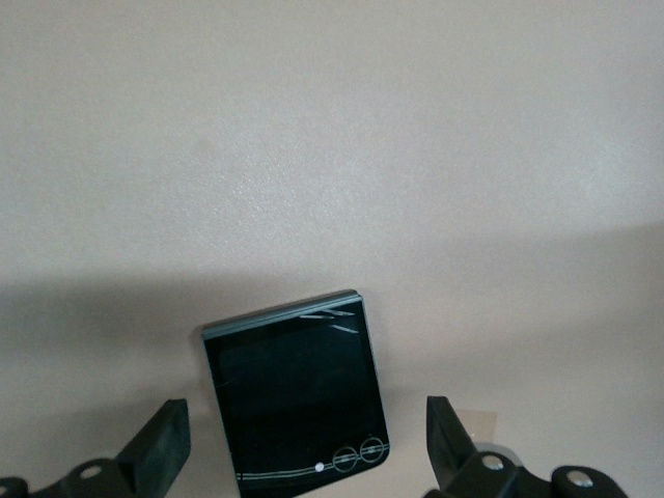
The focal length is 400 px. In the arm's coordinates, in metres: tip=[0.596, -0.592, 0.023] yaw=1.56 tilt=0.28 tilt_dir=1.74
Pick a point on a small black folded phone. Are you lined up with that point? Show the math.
Small black folded phone: pixel (296, 400)
Going straight down, the gripper lands at: (302, 390)
Gap right in the image: about -0.003 m
Gap up in the image: about -0.004 m
Image right, in the arm's axes = (cos(yaw), sin(yaw)) = (cos(1.56), sin(1.56)) = (0.011, 1.000)
Image up, in the arm's axes = (-sin(yaw), cos(yaw)) = (-1.000, 0.011)
Move = gap right * image right + gap up * image up = -0.003 * (0.011, 1.000) + (-0.004) * (-1.000, 0.011) = (0.004, -0.003) m
Goal = tip + move = (0.596, -0.592) + (0.004, -0.003) = (0.600, -0.595) m
Length of the move = sqrt(0.004^2 + (-0.003)^2) = 0.005 m
Lined up (within 0.02 m)? 0.005 < 0.02, so yes
